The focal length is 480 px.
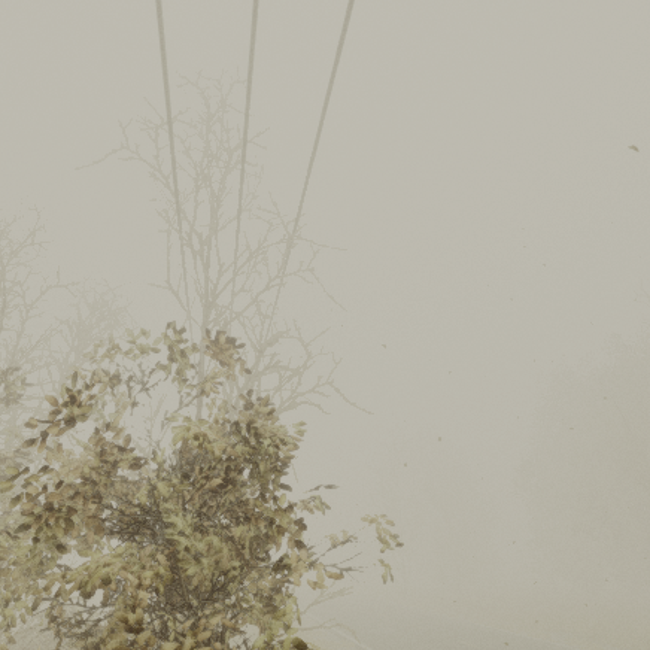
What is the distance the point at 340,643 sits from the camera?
19363mm

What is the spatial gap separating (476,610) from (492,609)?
107cm

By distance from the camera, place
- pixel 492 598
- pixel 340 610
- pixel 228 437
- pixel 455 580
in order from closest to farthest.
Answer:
pixel 228 437
pixel 340 610
pixel 492 598
pixel 455 580

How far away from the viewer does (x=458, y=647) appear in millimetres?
16604

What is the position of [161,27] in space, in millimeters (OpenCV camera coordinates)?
(-2311, -4161, 7202)

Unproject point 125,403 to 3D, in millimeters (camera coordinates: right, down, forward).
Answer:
(-2109, 865, 5049)

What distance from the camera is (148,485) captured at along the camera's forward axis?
3335mm

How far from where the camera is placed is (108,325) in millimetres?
16886

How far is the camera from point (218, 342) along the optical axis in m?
5.01

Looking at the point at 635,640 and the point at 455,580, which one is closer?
the point at 635,640

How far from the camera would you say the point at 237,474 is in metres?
3.51

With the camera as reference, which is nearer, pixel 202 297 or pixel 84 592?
pixel 84 592

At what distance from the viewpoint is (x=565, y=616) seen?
2457 centimetres

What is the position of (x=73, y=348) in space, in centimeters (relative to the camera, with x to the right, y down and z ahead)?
(-767, 81, 1473)

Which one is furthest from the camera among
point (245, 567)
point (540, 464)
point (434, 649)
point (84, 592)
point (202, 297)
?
point (540, 464)

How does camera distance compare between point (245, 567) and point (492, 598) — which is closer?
point (245, 567)

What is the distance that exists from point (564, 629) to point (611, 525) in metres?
10.3

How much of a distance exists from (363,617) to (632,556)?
19.7 metres

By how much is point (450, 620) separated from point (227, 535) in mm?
25694

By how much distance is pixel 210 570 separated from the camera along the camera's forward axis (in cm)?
316

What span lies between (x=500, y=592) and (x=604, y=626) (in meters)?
22.9

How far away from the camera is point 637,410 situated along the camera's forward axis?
28.0 m
